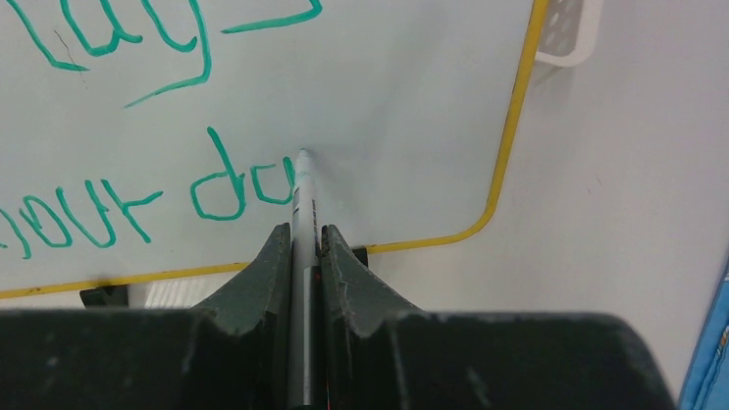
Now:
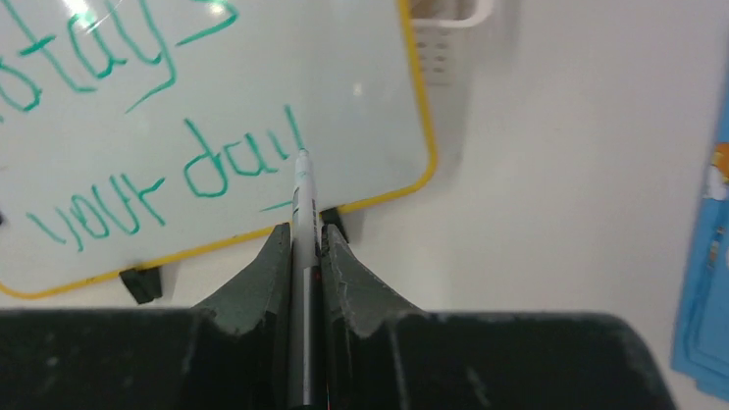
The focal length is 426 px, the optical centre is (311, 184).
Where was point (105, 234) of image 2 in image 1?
[66, 244]
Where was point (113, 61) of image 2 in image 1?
[120, 36]
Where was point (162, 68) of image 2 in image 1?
[193, 58]
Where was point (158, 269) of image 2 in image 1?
[127, 286]
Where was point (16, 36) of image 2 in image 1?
out of view
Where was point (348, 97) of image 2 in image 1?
[425, 136]
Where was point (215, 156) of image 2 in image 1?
[237, 176]
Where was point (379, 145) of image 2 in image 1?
[438, 191]
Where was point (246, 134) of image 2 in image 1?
[285, 158]
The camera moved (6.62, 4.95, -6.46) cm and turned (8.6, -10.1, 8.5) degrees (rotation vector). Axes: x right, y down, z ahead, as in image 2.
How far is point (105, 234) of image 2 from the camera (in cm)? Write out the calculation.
Match in image 1: (66, 244)
Lens distortion: small
With the camera's turn undone = (66, 244) rotated by (-8.6, 10.1, -8.5) degrees = (166, 333)
Shift in y = 333 - 234 = 99 px
Pixels from centre = 333 - 184 = 149 px
Depth = (focal length × move down - pixels from centre × move ahead) / shift = (426 × 4.95 - 149 × (-6.46)) / 99 = (2108.7 - (-962.54)) / 99 = 3071.24 / 99 = 31.0 cm
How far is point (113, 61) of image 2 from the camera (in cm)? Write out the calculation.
Match in image 1: (120, 36)
Lens distortion: small
With the camera's turn undone = (120, 36) rotated by (-8.6, 10.1, -8.5) degrees = (196, 133)
Shift in x = 196 - 113 = 83 px
Pixels from centre = 196 - 311 = -115 px
Depth = (focal length × move right - pixels from centre × move ahead) / shift = (426 × 6.62 - (-115) × (-6.46)) / 83 = (2820.12 - 742.9) / 83 = 2077.22 / 83 = 25.0 cm
